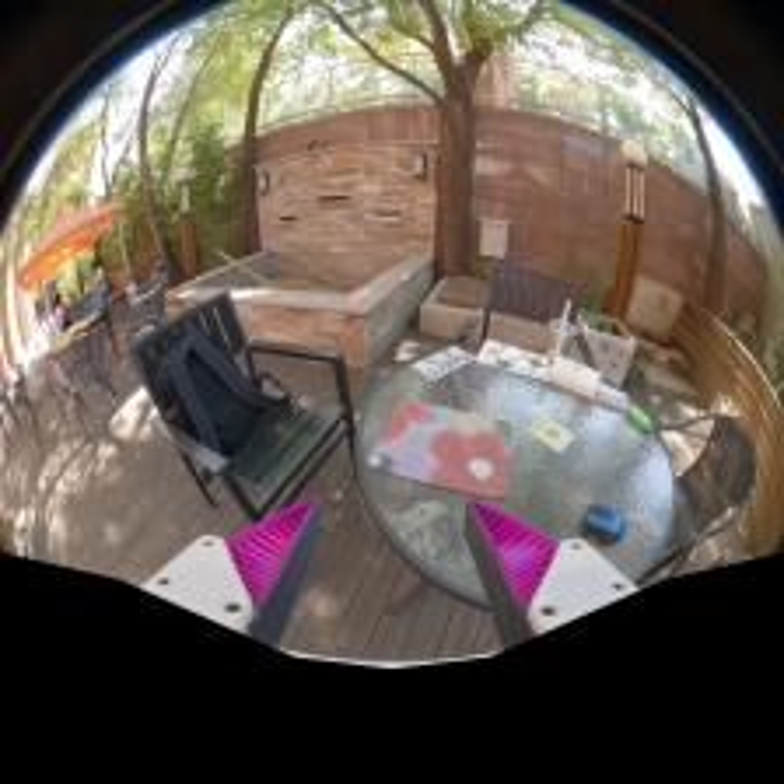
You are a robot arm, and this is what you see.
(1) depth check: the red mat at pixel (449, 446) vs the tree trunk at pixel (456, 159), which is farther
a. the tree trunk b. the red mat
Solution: a. the tree trunk
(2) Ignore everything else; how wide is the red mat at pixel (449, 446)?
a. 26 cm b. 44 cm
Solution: a. 26 cm
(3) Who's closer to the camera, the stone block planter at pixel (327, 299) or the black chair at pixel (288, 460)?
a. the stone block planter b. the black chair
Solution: b. the black chair
